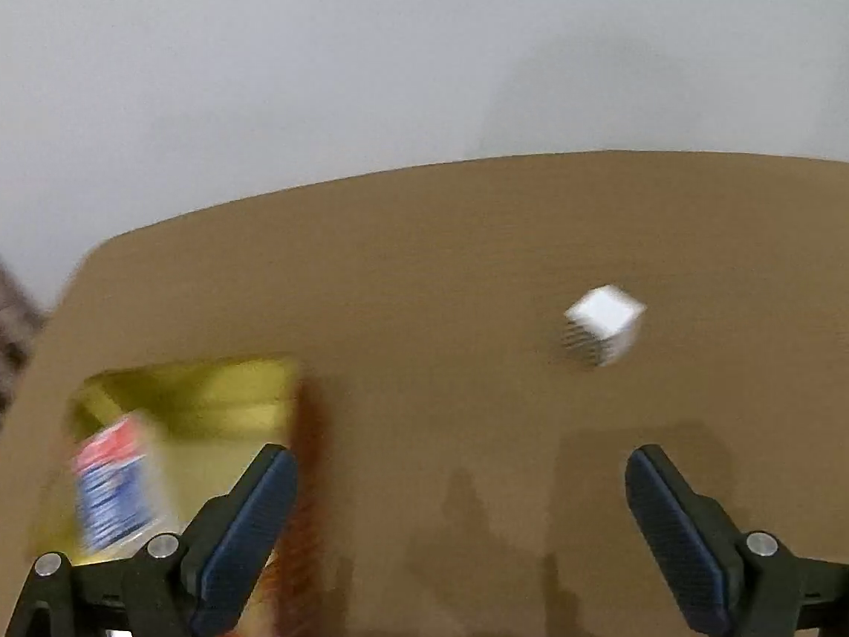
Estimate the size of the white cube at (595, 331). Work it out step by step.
Actual size ≈ 4.6 cm
Endpoints: (582, 354), (621, 291)
Size in pixels = √((621 − 582)² + (354 − 291)²) = 74 px
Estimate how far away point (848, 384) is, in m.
0.238
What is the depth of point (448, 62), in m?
0.354
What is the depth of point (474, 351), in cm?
28.6
